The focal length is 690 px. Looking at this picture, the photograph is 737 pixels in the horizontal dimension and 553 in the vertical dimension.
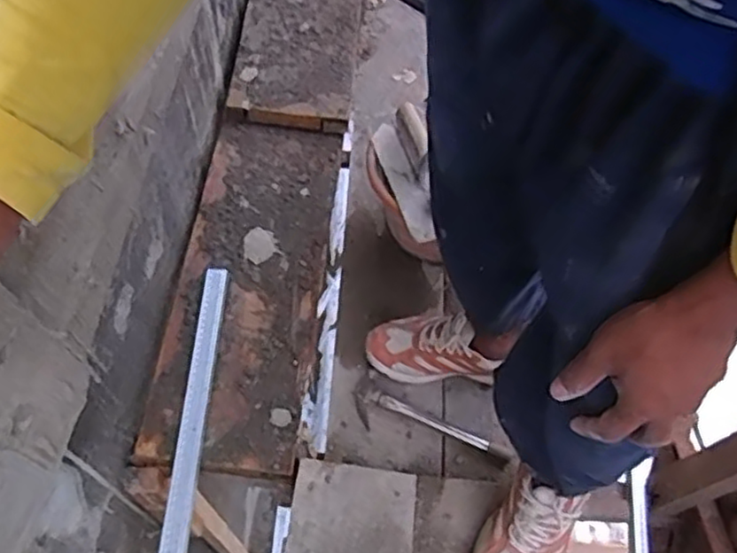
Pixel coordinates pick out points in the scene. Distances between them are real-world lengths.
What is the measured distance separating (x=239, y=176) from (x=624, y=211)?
0.969m

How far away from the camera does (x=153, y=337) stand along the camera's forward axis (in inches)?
46.16

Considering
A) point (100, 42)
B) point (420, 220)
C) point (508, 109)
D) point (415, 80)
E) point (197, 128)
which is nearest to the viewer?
point (100, 42)

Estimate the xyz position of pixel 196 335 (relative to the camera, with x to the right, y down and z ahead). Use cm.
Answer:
(-28.8, 9.9, 114.2)

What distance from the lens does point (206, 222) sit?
1.295 metres

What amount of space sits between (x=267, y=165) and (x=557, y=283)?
2.986 ft

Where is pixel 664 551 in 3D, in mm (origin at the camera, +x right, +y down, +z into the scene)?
(537, 499, 1252)

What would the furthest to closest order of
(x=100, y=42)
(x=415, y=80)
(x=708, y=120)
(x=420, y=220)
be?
1. (x=415, y=80)
2. (x=420, y=220)
3. (x=708, y=120)
4. (x=100, y=42)

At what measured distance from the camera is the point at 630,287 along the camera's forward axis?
1.679ft

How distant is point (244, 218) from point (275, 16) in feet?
1.630

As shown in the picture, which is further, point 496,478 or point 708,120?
point 496,478

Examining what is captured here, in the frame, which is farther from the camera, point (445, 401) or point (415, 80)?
point (415, 80)

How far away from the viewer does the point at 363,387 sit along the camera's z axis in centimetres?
116.0

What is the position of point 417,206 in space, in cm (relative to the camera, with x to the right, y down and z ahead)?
(7.9, -11.1, 110.1)

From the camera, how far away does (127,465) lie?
3.598 feet

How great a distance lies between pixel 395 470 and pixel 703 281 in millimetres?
705

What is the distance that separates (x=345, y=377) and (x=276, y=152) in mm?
499

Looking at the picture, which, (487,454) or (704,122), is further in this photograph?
(487,454)

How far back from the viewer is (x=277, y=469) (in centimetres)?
109.0

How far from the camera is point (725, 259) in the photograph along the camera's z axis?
451 mm

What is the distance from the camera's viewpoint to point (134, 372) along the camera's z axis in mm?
1105

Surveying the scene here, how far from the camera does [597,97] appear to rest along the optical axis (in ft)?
1.745

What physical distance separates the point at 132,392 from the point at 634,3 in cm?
92.6
